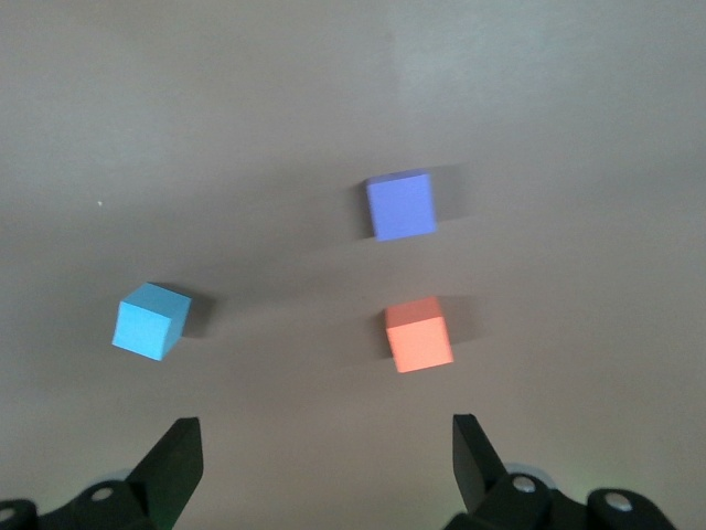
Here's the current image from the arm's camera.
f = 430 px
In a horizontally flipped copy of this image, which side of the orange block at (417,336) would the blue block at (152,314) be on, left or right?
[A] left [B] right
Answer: B
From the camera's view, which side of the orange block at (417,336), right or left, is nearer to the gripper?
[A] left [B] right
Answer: A
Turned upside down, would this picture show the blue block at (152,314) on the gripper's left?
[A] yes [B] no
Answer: B
